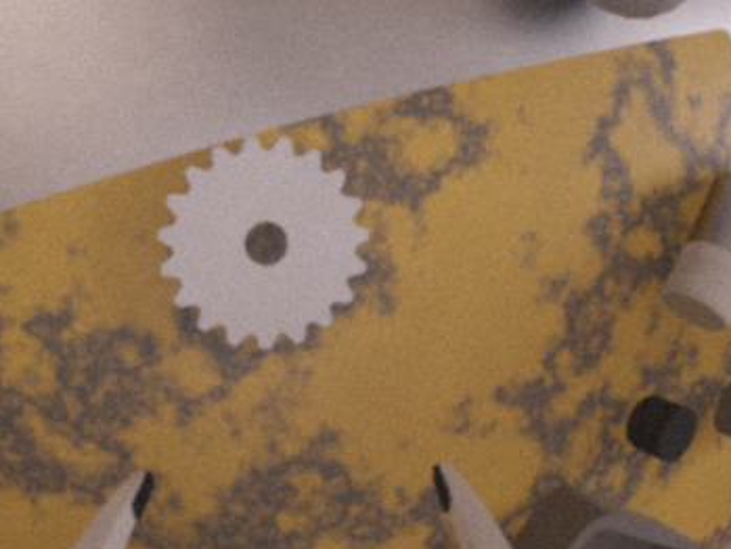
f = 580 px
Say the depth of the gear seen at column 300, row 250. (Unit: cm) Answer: Estimated at 16.3 centimetres.
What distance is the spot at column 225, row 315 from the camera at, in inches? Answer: The camera is 6.2 inches from the spot at column 225, row 315.
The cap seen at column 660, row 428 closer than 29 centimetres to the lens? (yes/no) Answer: yes
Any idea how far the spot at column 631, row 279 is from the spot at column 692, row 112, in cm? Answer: Close to 8.2 centimetres.
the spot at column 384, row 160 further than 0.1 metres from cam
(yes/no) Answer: yes
